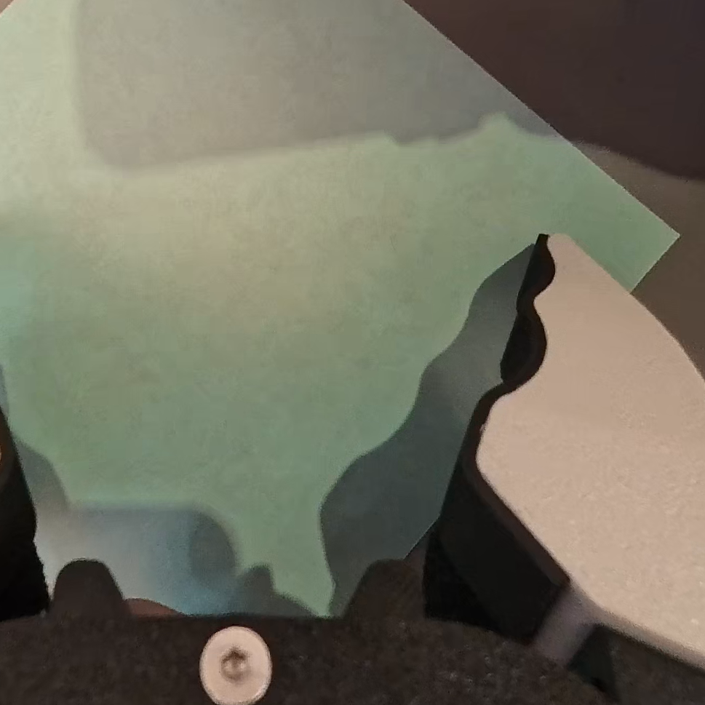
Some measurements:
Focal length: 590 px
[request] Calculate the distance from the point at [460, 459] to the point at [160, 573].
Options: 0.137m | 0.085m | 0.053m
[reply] 0.085m
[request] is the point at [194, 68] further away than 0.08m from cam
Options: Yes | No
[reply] Yes
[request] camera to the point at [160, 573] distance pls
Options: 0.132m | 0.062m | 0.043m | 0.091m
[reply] 0.132m
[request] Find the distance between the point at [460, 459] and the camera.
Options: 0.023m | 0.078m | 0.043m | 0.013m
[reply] 0.078m
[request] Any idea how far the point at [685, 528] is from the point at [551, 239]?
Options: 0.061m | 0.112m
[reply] 0.061m
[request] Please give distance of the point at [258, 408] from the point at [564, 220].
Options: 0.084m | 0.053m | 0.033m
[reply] 0.084m
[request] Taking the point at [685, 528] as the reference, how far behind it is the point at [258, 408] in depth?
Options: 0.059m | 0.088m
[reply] 0.059m
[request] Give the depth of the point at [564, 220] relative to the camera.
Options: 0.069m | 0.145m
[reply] 0.145m
